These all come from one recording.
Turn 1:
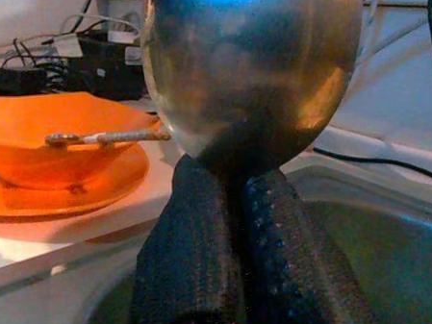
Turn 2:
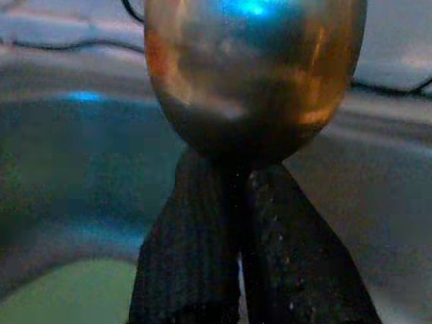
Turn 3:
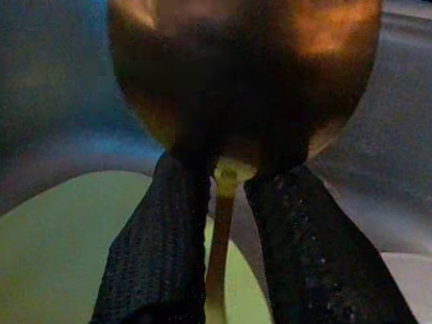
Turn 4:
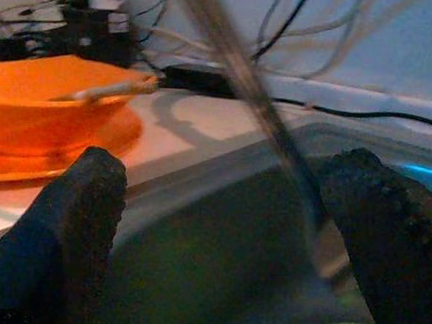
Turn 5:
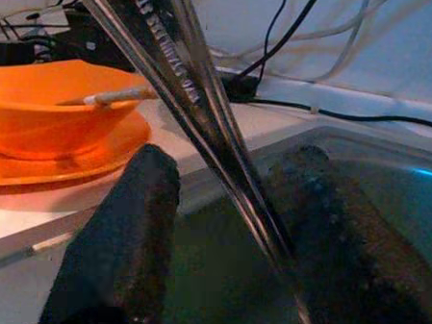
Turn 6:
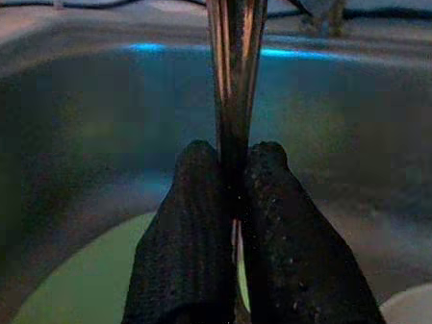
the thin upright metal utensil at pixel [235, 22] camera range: 80 millimetres
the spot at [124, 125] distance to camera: 365 millimetres
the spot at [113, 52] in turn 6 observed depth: 344 millimetres
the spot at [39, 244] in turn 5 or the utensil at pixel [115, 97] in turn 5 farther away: The utensil at pixel [115, 97] in turn 5
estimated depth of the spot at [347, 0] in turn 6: 363 millimetres
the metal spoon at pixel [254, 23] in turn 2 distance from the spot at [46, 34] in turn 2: 426 millimetres
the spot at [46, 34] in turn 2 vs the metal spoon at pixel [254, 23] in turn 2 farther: The spot at [46, 34] in turn 2
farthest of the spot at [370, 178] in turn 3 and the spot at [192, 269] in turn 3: The spot at [370, 178] in turn 3
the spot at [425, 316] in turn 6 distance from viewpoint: 272 millimetres
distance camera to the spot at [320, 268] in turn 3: 64 millimetres
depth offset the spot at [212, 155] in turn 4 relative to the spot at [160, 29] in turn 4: -321 millimetres
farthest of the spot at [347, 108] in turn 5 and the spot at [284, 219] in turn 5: The spot at [347, 108] in turn 5
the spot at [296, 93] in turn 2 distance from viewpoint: 77 millimetres
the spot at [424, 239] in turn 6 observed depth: 335 millimetres
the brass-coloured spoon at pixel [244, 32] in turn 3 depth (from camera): 60 millimetres
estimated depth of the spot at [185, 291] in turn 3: 61 millimetres
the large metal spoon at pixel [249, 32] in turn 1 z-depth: 78 millimetres
